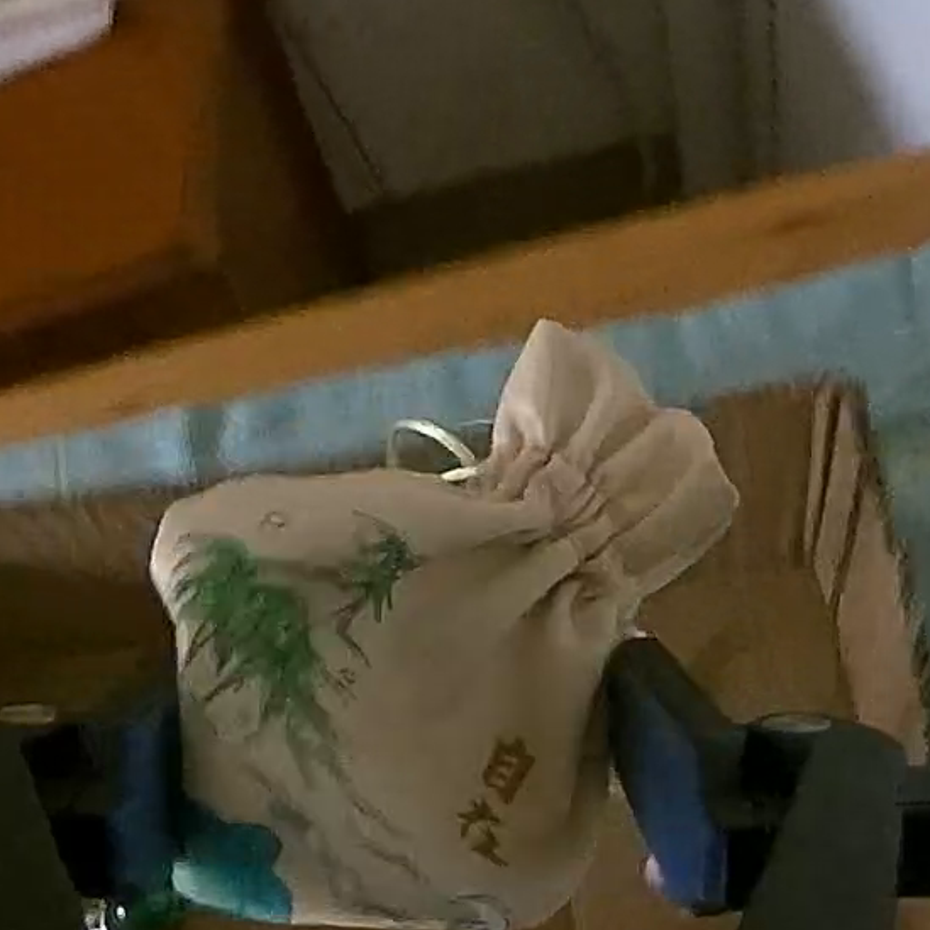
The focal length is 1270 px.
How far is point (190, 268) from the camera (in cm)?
49.3
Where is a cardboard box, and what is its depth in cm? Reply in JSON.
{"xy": [869, 568], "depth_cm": 22.3}
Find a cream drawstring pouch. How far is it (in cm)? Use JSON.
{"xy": [420, 669], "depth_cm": 12.2}
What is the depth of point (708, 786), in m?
0.096
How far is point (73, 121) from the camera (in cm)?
54.5
